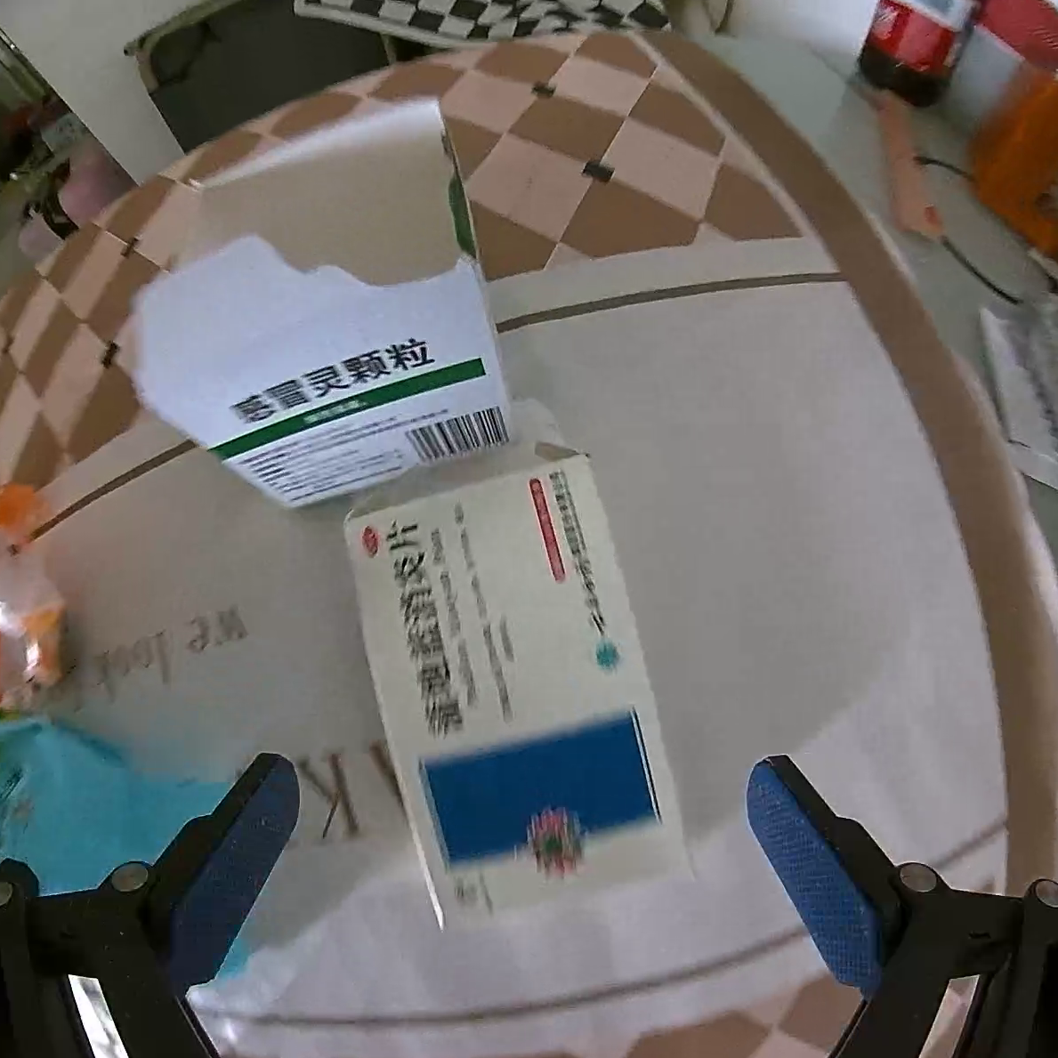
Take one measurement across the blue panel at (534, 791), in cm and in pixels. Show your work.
Actual span ≈ 5.9 cm
Endpoints: (434, 815), (647, 766)
Apparent span = sqrt((647 - 434)^2 + (815 - 766)^2) = 219 px
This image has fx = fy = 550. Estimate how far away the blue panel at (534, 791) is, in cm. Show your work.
Depth = focal length * actual span / apparent span = 550 * 5.9 / 219 = 14.8 cm
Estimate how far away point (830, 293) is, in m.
0.160
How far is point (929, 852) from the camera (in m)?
0.141
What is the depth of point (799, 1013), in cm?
14.4
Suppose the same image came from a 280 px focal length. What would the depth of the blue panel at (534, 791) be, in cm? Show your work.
Depth = focal length * actual span / apparent span = 280 * 5.9 / 219 = 7.5 cm
